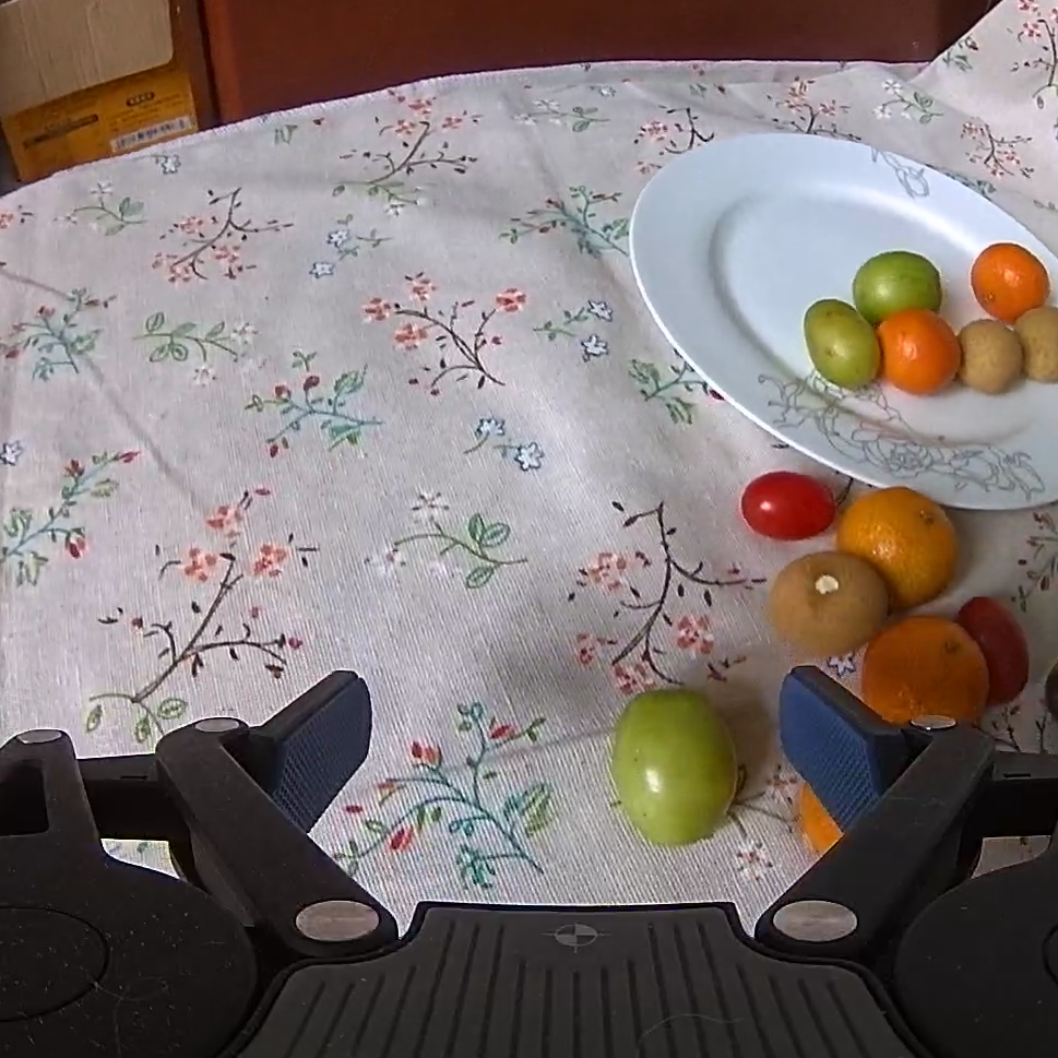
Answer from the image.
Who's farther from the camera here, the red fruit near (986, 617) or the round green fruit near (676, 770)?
the red fruit
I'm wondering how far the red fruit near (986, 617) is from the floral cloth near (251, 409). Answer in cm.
about 22.4 cm
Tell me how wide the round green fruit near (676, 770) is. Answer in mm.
about 28 mm
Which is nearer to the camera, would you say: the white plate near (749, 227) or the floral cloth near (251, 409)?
the floral cloth
